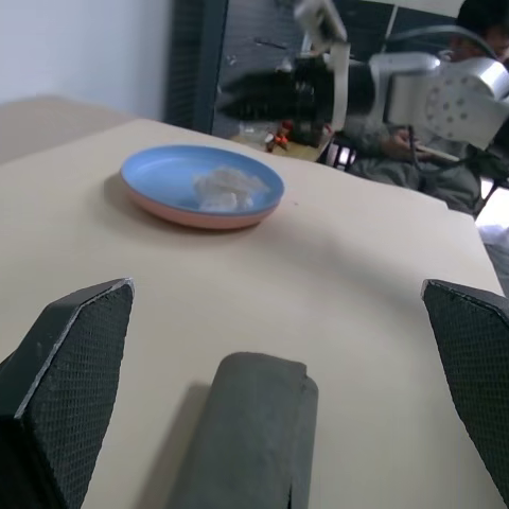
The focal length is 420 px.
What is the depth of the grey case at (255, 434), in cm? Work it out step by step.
Real span ~ 6.0 cm
Opposite edges: (196, 429), (312, 440)
Apparent span = sqrt((312 - 196)**2 + (440 - 429)**2) = 117 px
Depth = focal length * real span / apparent span = 420 * 6.0 / 117 = 21.5 cm
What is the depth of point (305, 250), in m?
0.449
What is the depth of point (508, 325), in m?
0.071
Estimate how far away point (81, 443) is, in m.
0.071
